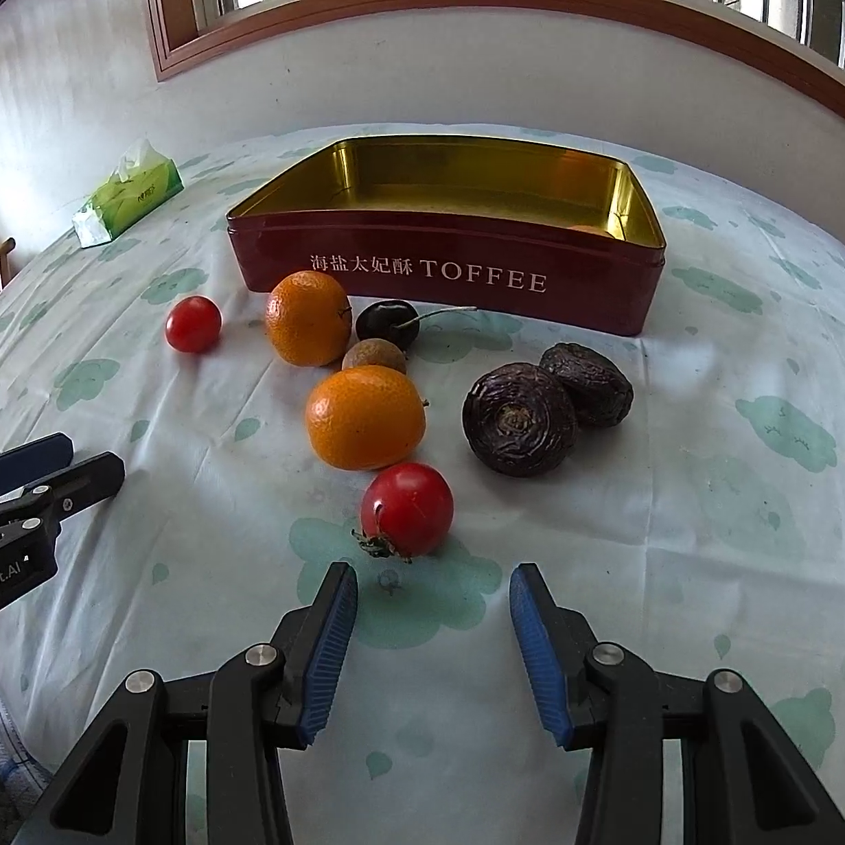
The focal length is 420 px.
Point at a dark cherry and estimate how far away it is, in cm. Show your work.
Location: (388, 324)
Opposite edges: (359, 314), (419, 329)
Size in the image = √((419 − 359)² + (329 − 314)²) = 62 px
Physical size ≈ 2.7 cm
Distance = focal length × physical size ÷ size in the image = 420 × 2.7 ÷ 62 = 18.3 cm
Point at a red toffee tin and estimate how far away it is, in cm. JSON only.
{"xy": [449, 261], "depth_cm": 18.3}
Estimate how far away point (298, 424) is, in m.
0.165
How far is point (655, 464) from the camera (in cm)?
14.8
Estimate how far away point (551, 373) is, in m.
0.133
